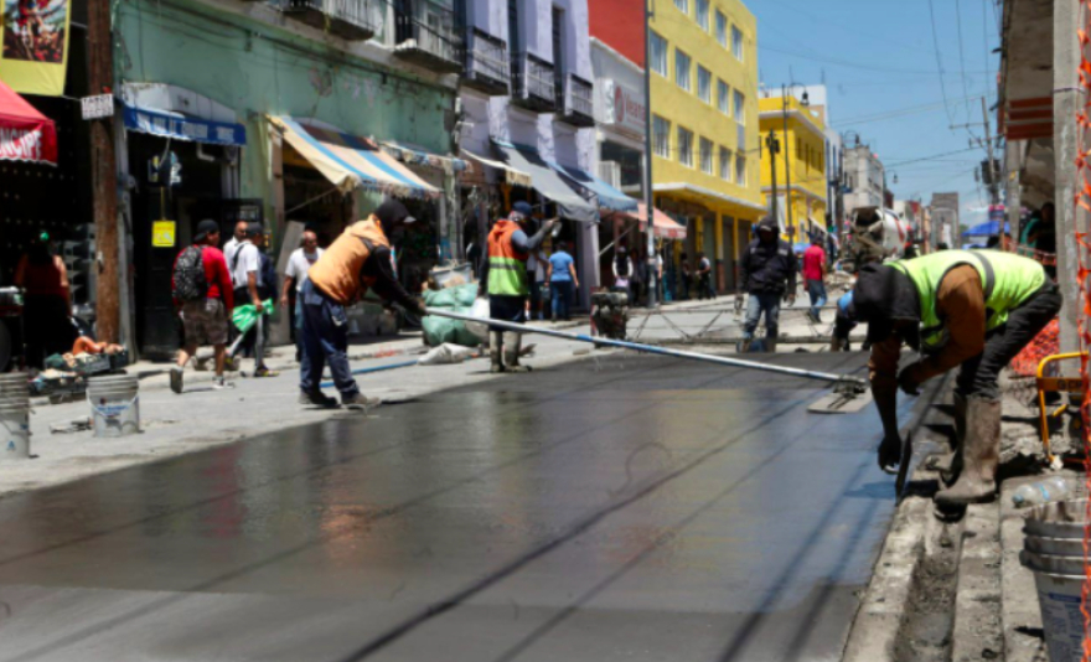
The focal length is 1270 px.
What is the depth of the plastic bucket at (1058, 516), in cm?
354.0
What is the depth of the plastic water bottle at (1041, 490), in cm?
537.5
